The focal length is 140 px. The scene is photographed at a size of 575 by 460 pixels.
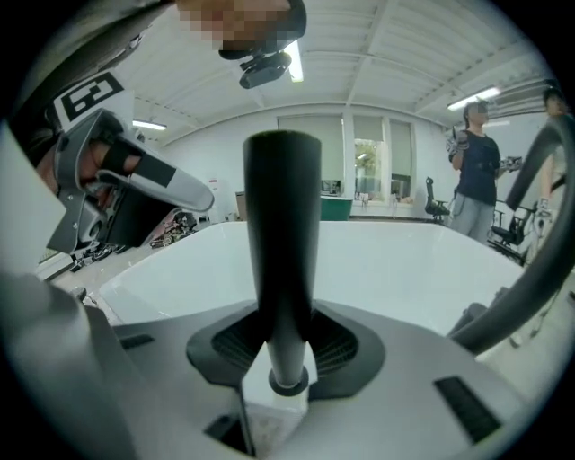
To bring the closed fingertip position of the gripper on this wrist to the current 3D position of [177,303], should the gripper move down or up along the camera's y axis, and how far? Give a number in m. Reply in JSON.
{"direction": "down", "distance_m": 0.238}

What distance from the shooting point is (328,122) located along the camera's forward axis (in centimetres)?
248.9

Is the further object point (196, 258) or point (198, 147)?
point (198, 147)

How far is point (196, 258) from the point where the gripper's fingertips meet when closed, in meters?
0.634

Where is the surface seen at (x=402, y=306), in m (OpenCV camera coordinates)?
(0.671, 0.451, 0.606)

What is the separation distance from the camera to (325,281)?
696 millimetres

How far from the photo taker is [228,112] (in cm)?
239.1

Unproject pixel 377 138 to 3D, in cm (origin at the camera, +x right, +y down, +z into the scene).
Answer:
(201.6, -213.3, 241.3)

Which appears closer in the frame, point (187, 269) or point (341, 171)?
point (187, 269)

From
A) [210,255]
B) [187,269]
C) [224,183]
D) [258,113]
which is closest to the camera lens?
[187,269]

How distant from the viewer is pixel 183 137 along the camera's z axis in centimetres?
275.2

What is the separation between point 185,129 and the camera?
2552 millimetres

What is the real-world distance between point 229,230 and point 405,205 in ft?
12.355

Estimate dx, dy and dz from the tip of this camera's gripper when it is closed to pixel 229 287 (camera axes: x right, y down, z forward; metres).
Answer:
(-0.359, 0.289, 0.635)

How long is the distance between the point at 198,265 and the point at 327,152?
3.213 m

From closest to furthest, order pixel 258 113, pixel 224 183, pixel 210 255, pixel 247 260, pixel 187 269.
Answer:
pixel 187 269 → pixel 210 255 → pixel 247 260 → pixel 258 113 → pixel 224 183

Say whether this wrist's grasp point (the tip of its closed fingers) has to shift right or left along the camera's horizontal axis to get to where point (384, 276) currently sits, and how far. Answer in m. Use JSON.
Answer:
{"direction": "right", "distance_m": 0.518}

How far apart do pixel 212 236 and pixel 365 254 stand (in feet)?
2.700

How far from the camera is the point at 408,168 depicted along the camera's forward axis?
248.4 centimetres

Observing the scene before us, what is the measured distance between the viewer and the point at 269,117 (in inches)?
98.03

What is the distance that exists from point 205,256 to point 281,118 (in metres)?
3.372

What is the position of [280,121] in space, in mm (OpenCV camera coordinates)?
(-213, -2535, 2604)

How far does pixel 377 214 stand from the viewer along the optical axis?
286.2cm

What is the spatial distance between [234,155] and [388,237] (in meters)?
3.462

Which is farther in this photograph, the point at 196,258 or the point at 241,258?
the point at 241,258

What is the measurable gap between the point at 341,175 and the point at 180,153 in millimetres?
4477

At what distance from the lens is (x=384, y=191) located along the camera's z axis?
2771mm
